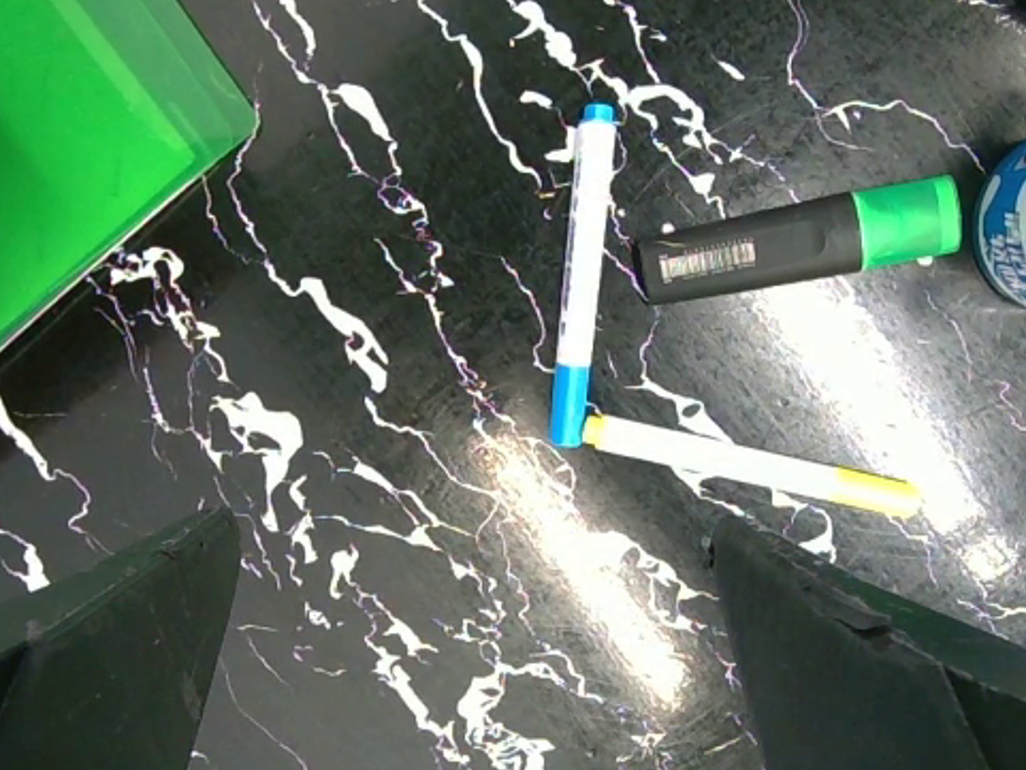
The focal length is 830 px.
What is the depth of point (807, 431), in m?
0.307
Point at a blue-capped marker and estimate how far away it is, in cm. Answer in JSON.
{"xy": [596, 137], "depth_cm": 29.3}
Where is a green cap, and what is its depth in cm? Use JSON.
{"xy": [907, 220], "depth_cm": 27.7}
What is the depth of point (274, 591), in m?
0.344
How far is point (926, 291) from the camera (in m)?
0.294
